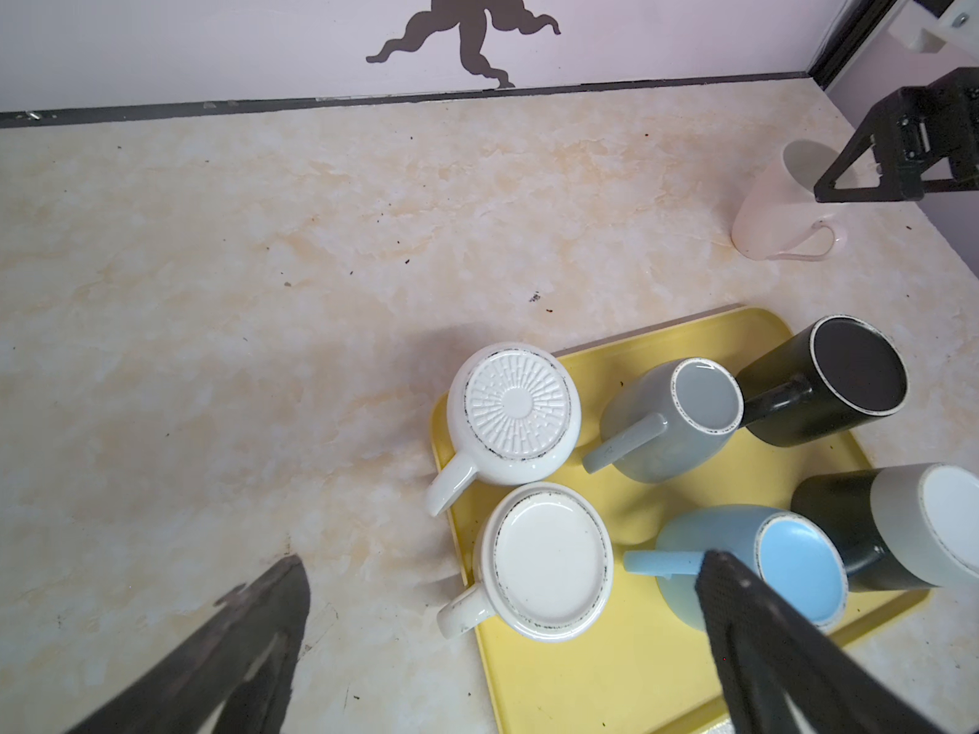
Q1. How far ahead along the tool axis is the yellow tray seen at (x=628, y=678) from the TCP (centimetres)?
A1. Something like 10.2 centimetres.

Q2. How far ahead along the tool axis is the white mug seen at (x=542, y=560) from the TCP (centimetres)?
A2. Something like 10.5 centimetres.

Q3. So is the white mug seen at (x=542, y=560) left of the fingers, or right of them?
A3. From what I can see, right.

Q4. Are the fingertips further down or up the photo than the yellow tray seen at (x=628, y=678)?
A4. The fingertips are further up in the photo.

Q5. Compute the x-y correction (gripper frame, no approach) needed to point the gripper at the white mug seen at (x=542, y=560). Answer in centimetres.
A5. Move the gripper 2.5 centimetres to the right and 13.0 centimetres down.

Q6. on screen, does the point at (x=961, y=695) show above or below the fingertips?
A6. In the frame, the point at (x=961, y=695) is below the fingertips.

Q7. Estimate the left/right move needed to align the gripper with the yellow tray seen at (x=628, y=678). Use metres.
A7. 0.092 metres to the right, roughly.

